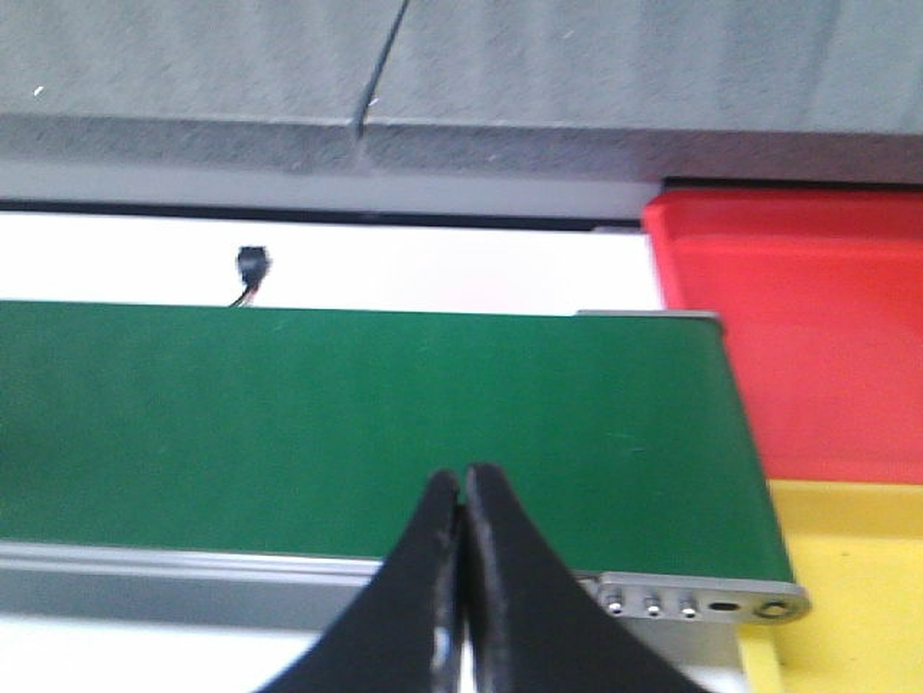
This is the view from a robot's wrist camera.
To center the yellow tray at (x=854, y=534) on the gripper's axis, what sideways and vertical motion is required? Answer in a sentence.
19.6 cm to the right and 15.3 cm down should do it.

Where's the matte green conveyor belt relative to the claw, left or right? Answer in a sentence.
It's left for the matte green conveyor belt.

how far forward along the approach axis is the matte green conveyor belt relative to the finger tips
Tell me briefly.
19.9 cm more.

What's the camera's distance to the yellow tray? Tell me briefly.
Maybe 36.2 cm.

